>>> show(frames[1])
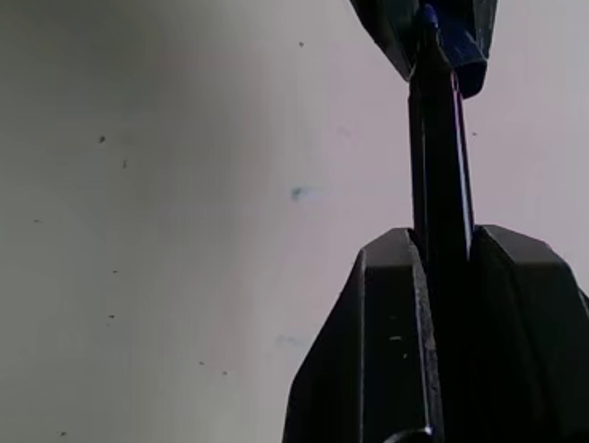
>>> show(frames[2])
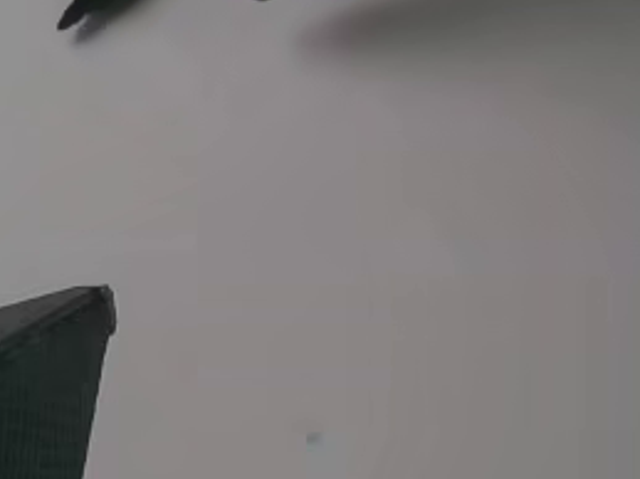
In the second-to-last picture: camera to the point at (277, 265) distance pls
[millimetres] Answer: 161 mm
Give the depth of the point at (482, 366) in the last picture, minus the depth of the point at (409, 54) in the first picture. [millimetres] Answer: 104 mm
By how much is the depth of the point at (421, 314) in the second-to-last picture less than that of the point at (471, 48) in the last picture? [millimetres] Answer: 212 mm
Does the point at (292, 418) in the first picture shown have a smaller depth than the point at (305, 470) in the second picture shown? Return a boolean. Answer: true
